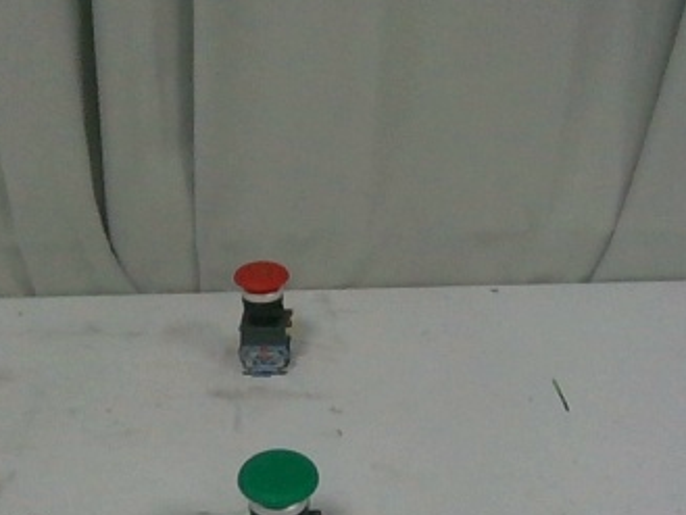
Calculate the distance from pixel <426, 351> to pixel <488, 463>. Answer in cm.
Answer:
roughly 13.3 cm
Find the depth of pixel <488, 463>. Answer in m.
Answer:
roughly 0.512 m
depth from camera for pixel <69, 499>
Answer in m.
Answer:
roughly 0.475 m
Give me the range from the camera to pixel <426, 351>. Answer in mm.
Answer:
roughly 629 mm
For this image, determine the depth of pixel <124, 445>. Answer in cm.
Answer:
roughly 52.3 cm
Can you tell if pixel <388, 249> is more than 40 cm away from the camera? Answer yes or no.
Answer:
yes
